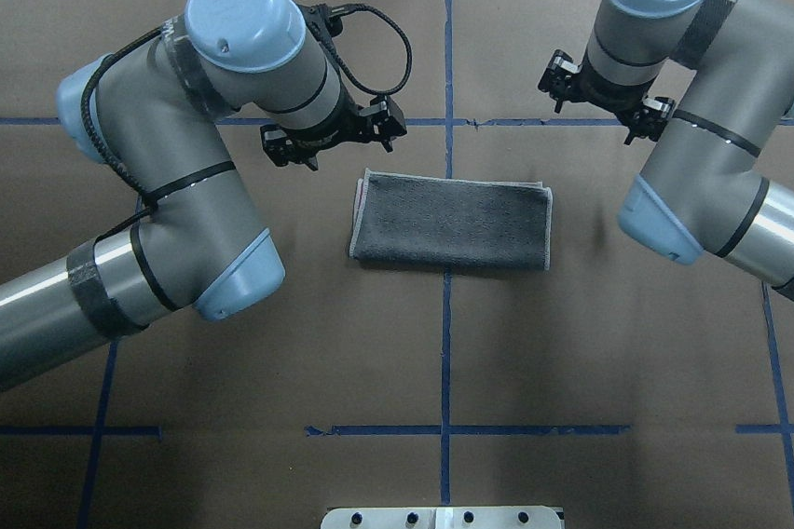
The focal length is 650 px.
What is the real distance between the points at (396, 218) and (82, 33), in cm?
54.2
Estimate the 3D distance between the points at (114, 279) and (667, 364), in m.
0.603
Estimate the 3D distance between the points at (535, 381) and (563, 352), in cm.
4.9
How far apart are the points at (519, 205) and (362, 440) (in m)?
0.345
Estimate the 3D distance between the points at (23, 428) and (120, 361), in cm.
12.1
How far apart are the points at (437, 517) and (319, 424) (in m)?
0.171
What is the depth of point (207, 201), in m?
0.498
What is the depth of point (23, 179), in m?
0.859
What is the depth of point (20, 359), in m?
0.476
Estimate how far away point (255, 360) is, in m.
0.786
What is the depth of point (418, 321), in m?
0.797
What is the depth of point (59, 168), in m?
0.866
